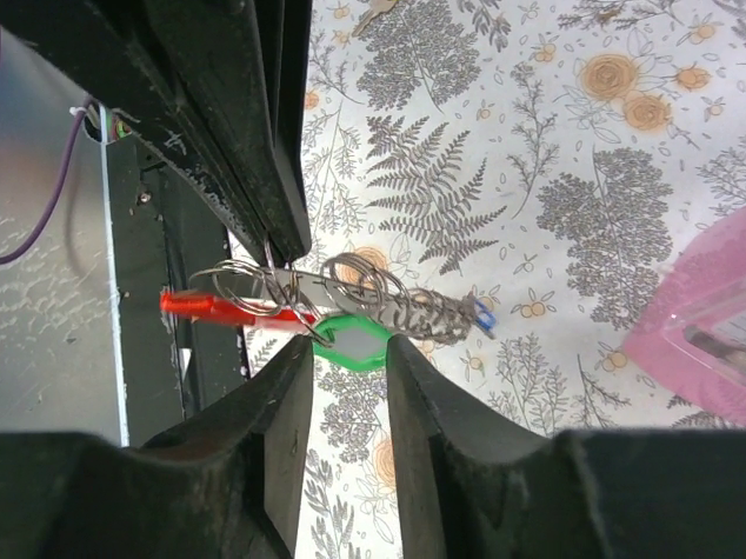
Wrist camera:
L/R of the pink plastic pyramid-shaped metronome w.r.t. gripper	Right
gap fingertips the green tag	2 centimeters
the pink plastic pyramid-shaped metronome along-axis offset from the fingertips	6 centimeters
